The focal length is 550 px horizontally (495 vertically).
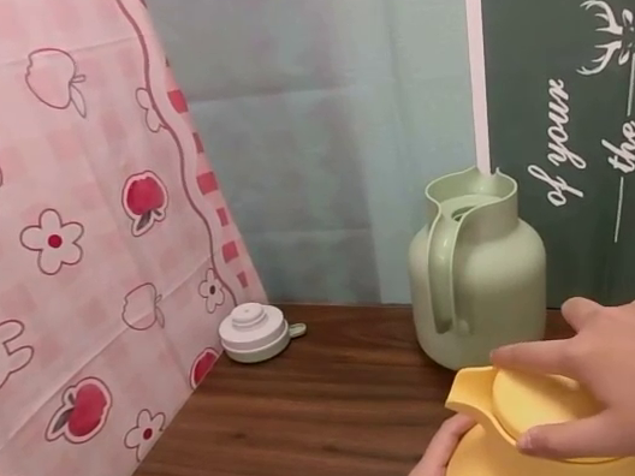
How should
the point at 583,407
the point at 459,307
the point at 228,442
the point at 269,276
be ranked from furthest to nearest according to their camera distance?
1. the point at 269,276
2. the point at 228,442
3. the point at 459,307
4. the point at 583,407

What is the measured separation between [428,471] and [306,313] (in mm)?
470

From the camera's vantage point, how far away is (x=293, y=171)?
0.719 metres

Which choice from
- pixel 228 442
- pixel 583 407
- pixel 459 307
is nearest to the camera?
pixel 583 407

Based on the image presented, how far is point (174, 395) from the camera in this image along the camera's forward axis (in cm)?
69.4

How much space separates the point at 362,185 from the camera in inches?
27.82

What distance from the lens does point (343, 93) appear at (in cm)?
63.4

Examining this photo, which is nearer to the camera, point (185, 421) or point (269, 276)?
point (185, 421)

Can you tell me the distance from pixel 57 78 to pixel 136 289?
239 millimetres

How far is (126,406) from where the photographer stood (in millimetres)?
631

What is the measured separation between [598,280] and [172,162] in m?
0.549

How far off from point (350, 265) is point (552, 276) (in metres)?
0.284

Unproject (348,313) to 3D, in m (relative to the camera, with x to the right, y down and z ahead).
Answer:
(0.045, 0.119, 0.789)

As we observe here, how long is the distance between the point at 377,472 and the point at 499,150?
16.69 inches

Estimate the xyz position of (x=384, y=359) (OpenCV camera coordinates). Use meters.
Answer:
(0.085, 0.171, 0.693)

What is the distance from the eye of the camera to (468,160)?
0.653m

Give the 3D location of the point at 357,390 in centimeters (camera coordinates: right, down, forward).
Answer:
(4.8, 20.3, 65.8)

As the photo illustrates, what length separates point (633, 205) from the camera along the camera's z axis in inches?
24.05

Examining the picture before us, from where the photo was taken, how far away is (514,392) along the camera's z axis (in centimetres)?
28.6

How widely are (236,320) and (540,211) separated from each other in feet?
1.379

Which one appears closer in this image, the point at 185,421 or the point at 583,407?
the point at 583,407

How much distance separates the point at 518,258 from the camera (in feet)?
1.856
